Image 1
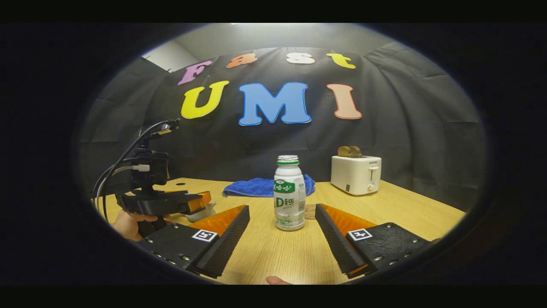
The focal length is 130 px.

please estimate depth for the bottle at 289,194 22.7cm
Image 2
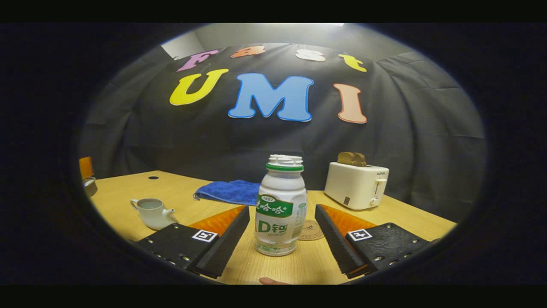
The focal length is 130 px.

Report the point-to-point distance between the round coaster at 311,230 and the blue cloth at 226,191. 26.7cm
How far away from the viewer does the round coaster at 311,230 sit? 23.9cm
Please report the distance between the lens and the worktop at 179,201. 27.3cm
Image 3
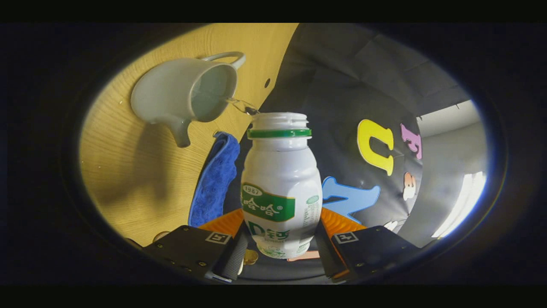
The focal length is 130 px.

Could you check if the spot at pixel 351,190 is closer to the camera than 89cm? Yes
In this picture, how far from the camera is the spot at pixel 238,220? 10.6cm
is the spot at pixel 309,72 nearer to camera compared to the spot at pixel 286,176 No
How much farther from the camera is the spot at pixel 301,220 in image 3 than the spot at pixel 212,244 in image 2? 2.4cm
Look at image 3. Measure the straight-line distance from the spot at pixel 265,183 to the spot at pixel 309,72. 62.0cm
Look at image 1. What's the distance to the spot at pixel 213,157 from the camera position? 64.2cm
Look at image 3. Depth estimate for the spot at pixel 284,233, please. 8.5cm
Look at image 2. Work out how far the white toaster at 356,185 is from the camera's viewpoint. 33.1cm
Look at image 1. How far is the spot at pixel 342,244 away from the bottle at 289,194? 16.7cm
